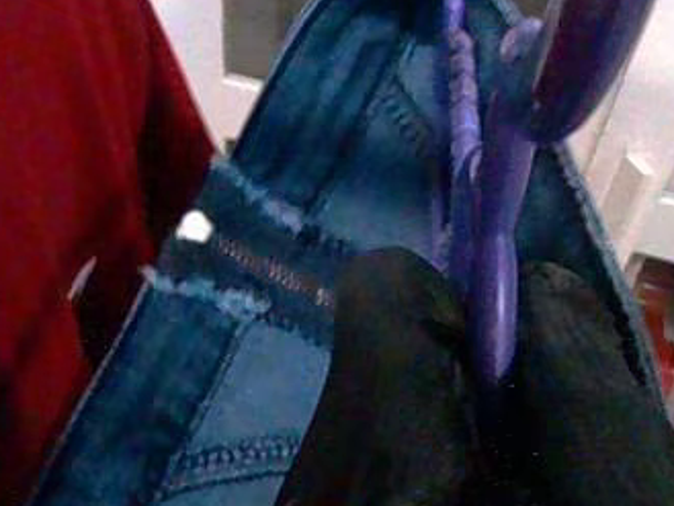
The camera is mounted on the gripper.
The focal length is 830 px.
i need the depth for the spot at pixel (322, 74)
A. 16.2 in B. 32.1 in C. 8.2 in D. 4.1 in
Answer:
C
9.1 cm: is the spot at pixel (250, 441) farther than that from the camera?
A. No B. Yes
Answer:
B
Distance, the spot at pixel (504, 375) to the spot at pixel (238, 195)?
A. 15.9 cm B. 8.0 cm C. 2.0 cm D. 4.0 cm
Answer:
A
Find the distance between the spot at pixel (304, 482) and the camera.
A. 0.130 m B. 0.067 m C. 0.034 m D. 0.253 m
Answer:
B
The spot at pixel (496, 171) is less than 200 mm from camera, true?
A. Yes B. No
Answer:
A
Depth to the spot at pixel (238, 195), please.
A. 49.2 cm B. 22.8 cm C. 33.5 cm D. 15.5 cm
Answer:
B
